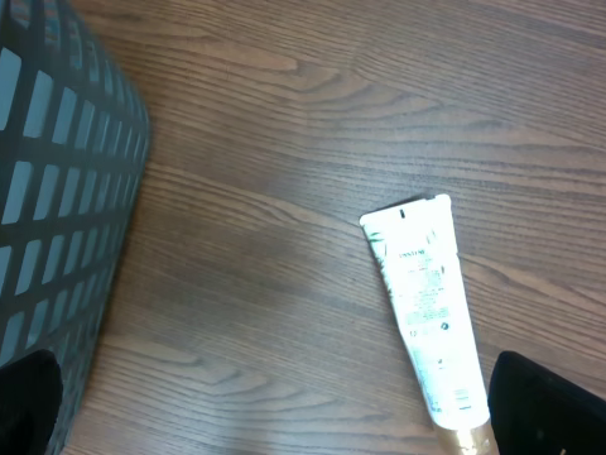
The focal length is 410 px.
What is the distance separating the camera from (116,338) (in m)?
0.375

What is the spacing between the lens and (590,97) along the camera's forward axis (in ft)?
1.230

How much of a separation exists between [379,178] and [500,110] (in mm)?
120

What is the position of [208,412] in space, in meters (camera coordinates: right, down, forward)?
(-0.090, 0.176, 0.382)

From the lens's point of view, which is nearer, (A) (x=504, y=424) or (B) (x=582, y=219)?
(A) (x=504, y=424)

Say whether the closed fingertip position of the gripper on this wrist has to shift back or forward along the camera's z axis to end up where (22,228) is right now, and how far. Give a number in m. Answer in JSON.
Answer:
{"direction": "forward", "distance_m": 0.072}

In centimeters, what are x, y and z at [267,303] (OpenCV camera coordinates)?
(-3.4, 7.0, 37.7)

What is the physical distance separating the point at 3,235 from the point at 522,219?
0.386m

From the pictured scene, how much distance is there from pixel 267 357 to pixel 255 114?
0.222 m

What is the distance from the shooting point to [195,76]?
0.361 m

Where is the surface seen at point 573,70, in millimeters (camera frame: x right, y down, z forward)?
(233, -136, 373)

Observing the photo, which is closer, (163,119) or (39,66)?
(39,66)

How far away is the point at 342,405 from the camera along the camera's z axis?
1.265 ft

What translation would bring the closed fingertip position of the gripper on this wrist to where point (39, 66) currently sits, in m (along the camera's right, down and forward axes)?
(-0.091, -0.096, 0.053)

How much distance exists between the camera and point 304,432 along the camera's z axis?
0.386 m

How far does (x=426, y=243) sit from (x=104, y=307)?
0.279 m

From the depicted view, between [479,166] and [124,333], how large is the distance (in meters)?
0.359

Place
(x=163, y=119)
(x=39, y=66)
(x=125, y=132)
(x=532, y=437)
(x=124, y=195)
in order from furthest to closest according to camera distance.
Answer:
1. (x=163, y=119)
2. (x=124, y=195)
3. (x=125, y=132)
4. (x=39, y=66)
5. (x=532, y=437)

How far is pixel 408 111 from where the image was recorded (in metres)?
0.370

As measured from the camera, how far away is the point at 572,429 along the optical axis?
70mm

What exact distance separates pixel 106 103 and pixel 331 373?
295 millimetres

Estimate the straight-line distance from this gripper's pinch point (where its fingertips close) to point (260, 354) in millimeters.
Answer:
299

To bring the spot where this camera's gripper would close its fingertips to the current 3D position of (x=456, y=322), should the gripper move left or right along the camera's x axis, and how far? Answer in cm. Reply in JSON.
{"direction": "right", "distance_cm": 13.1}

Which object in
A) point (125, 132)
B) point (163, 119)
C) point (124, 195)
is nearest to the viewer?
point (125, 132)

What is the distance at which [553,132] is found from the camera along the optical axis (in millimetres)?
376

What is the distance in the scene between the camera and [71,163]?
0.639 ft
